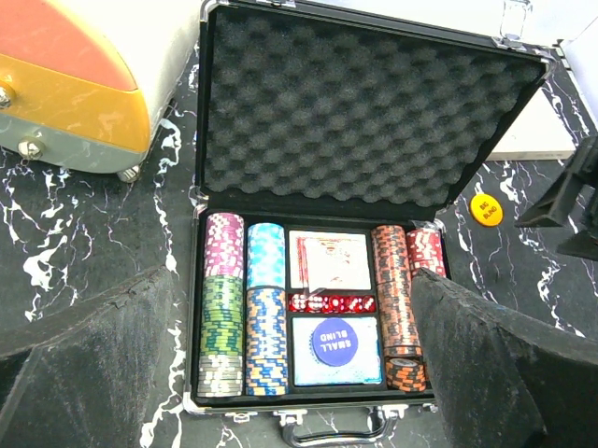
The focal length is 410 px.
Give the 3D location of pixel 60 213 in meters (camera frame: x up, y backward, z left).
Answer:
(0.011, -0.424, 0.253)

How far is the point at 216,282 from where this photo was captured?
388 mm

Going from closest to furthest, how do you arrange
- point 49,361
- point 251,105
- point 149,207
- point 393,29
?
1. point 49,361
2. point 393,29
3. point 251,105
4. point 149,207

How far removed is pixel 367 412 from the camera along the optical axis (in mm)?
418

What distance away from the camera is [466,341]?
10.1cm

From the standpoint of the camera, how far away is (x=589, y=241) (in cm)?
45.7

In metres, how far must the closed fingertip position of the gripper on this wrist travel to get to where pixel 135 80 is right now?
0.23

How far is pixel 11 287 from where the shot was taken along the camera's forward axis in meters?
0.39

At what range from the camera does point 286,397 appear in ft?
1.20

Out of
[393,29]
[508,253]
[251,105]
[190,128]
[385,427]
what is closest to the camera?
[393,29]

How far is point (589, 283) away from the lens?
55.6 centimetres

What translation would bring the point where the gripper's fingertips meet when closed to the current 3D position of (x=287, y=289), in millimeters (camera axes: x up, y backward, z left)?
(-50, -273, 9)

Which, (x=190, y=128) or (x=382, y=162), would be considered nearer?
(x=382, y=162)

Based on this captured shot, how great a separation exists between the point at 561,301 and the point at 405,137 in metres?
0.33

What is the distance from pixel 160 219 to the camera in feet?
1.47

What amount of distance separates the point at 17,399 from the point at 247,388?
325mm

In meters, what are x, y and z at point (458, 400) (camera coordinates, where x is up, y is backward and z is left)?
(-0.047, -0.105, -0.042)

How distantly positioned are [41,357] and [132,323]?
0.04 meters

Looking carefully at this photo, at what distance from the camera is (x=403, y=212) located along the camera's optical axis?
0.48m

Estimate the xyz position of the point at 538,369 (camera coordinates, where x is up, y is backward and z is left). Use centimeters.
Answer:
(-2.6, -7.1, -4.3)

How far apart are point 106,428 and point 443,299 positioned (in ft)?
0.31

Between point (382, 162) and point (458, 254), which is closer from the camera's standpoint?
point (382, 162)

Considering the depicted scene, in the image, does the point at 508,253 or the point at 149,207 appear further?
the point at 508,253

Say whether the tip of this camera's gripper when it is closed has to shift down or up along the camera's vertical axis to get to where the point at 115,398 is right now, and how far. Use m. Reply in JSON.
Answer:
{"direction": "down", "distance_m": 0.025}

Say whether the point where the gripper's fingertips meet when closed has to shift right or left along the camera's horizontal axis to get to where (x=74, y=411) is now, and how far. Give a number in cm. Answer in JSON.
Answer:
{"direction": "left", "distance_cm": 4.4}

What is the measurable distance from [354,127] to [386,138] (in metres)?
0.04

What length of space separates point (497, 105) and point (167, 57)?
11.98 inches
